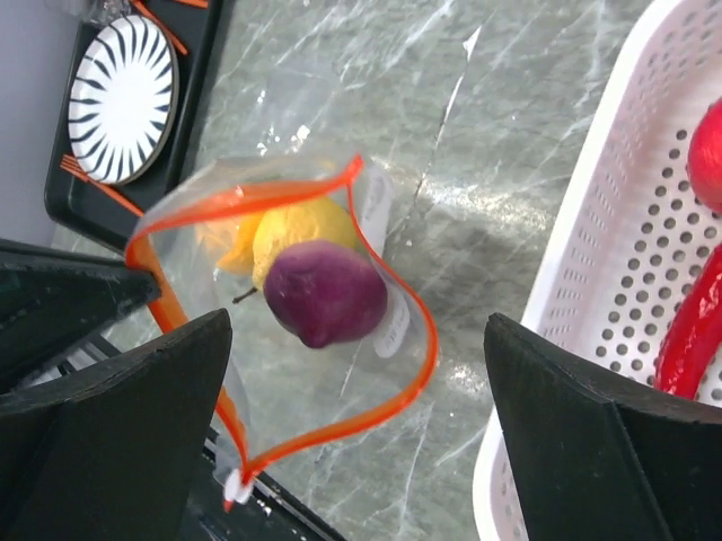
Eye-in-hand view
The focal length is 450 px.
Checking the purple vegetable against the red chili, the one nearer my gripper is the purple vegetable.
